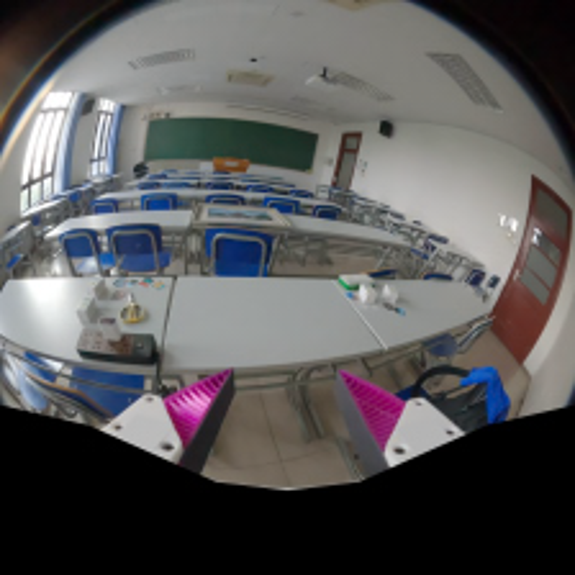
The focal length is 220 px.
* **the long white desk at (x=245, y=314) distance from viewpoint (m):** 0.643
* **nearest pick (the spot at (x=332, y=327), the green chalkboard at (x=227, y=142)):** spot at (x=332, y=327)
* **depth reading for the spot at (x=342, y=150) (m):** 6.315
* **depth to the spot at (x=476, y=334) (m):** 1.009
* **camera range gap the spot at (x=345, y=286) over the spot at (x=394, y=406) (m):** 0.794
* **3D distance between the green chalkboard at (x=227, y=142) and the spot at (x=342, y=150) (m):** 3.752
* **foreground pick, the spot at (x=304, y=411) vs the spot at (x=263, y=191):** spot at (x=304, y=411)
